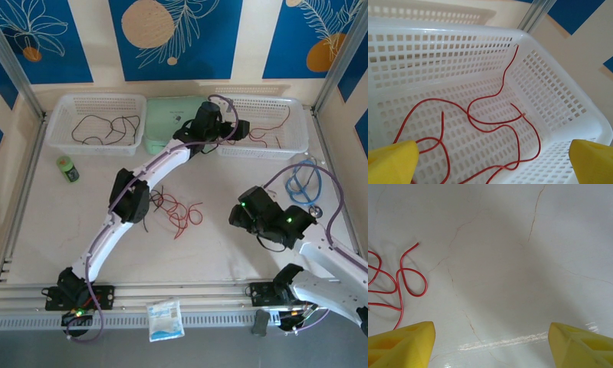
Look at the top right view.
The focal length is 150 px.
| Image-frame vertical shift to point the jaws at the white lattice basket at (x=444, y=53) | Up |
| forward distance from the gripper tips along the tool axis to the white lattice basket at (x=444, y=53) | 18.2 centimetres |
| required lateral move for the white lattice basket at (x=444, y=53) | Left |
